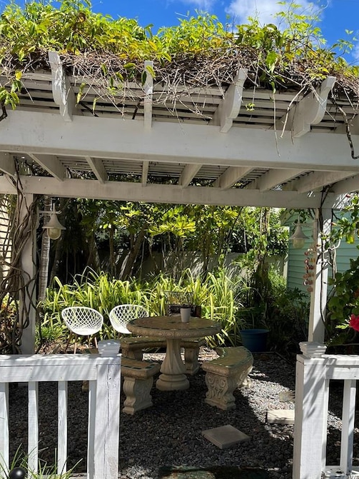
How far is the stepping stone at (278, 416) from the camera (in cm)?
412.1
